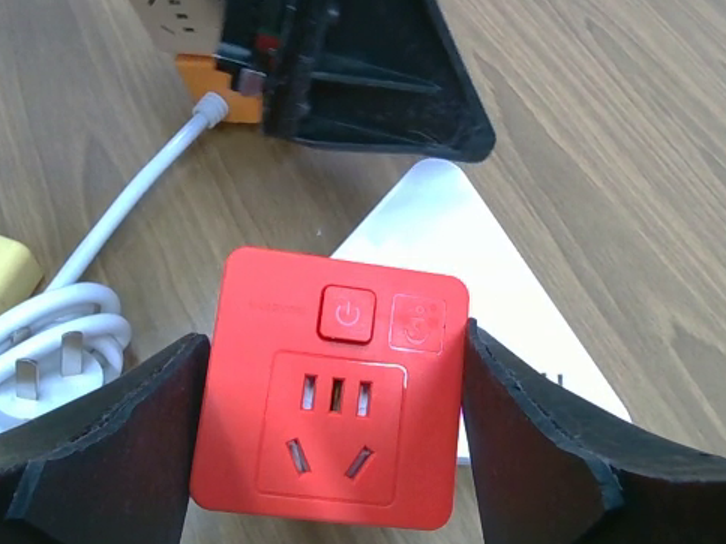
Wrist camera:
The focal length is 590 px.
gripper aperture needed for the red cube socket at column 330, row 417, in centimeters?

Around 5.8 centimeters

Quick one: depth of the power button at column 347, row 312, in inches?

Around 5.4 inches

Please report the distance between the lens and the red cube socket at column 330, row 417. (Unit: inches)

Around 5.2 inches

